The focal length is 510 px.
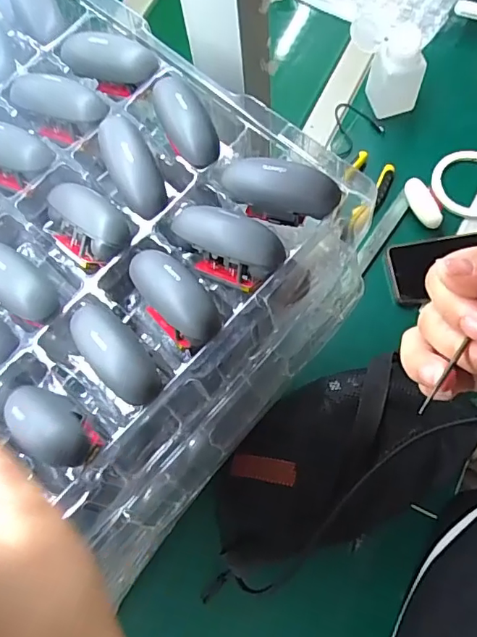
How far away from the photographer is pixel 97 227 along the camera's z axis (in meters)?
0.269

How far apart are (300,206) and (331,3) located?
24.91 inches

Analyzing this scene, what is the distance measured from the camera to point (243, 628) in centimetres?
53.1

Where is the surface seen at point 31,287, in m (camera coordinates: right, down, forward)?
(-0.104, -0.016, 0.258)

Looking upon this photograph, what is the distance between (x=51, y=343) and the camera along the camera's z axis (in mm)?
294

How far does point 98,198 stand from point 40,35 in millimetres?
135

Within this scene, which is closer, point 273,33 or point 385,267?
point 385,267

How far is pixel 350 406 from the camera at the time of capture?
20.43 inches

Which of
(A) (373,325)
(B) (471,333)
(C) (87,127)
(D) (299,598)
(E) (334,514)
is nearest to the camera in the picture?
(B) (471,333)

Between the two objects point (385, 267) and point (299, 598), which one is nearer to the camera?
point (299, 598)

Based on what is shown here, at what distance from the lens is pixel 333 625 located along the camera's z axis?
0.533 m

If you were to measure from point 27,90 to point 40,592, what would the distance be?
277 millimetres

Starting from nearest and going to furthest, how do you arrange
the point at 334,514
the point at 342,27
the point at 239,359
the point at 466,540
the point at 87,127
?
the point at 239,359, the point at 87,127, the point at 466,540, the point at 334,514, the point at 342,27

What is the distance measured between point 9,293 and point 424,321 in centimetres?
20.5

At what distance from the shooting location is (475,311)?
21.1 cm

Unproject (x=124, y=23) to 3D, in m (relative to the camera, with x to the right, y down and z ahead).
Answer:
(-0.072, -0.185, 0.324)

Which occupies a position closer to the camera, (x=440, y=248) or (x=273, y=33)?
(x=440, y=248)

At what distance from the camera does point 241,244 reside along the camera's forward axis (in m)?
0.265

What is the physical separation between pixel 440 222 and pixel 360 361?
0.198m

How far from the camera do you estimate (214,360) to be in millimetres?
250

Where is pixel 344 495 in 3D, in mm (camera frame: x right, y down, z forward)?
(100, 167, 487)

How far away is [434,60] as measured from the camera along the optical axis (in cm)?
72.6

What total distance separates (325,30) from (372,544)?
27.37 inches
